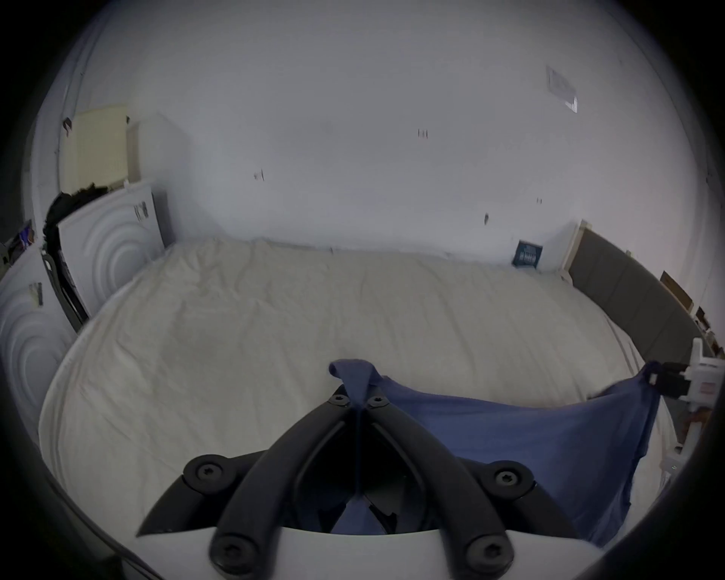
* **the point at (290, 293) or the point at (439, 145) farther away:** point at (439, 145)
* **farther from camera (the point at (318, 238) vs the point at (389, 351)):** point at (318, 238)
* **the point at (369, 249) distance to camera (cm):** 88.5
